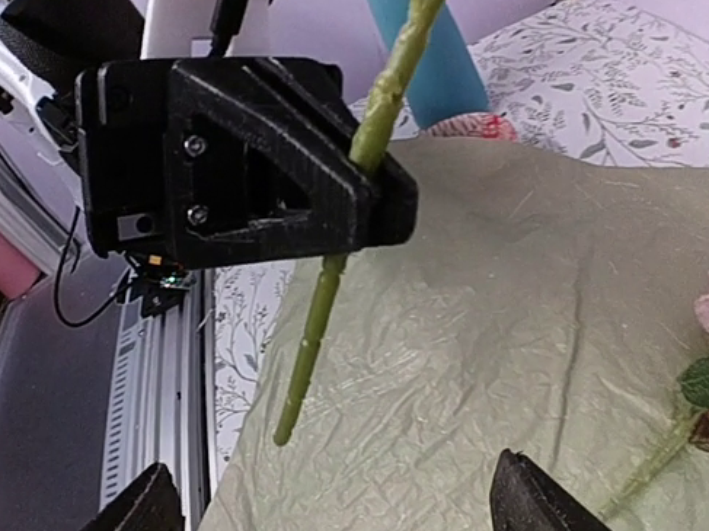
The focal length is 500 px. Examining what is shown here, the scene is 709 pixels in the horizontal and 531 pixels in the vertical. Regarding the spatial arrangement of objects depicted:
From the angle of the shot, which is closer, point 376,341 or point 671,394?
point 671,394

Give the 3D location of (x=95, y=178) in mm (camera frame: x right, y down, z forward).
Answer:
(-82, -27, 141)

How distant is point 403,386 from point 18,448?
1.869ft

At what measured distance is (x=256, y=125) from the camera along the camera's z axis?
115 mm

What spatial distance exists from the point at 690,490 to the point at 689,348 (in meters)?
0.105

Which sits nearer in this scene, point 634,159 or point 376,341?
point 376,341

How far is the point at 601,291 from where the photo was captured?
358 mm

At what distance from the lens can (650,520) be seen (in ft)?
0.801

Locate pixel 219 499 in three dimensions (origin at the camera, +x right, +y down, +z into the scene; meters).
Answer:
(-0.114, 0.203, 0.384)

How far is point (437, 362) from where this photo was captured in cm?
36.9

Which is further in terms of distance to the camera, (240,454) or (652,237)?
(240,454)

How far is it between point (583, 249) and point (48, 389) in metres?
0.700

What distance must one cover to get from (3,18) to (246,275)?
43.3 centimetres

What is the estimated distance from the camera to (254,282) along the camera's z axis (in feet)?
1.862

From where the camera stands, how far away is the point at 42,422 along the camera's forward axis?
569 mm

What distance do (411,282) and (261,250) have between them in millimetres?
285

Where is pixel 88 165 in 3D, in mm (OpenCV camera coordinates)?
(-83, -31, 138)

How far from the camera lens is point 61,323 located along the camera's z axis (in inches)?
28.05

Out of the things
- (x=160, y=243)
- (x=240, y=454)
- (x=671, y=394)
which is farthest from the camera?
(x=240, y=454)

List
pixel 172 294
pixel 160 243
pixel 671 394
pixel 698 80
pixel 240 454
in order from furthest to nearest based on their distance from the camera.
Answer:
pixel 172 294 → pixel 698 80 → pixel 240 454 → pixel 671 394 → pixel 160 243

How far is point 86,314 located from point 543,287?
2.131 feet

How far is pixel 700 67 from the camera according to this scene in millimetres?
458

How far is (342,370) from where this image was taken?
1.335 ft
